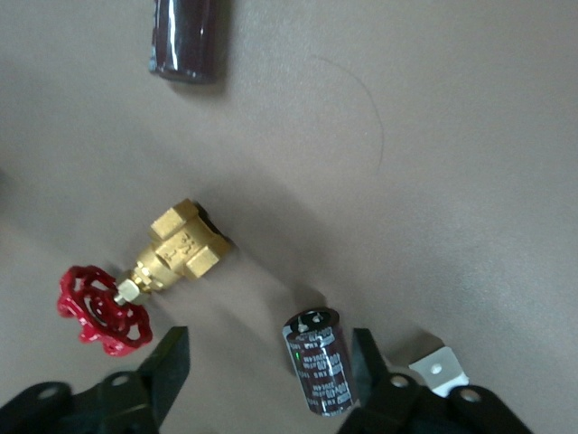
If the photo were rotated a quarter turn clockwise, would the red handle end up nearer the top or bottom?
top
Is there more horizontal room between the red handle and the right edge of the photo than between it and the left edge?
yes
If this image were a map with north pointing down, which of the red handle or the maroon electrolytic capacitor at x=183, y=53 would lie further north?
the red handle
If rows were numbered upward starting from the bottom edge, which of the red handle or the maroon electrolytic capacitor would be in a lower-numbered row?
the red handle
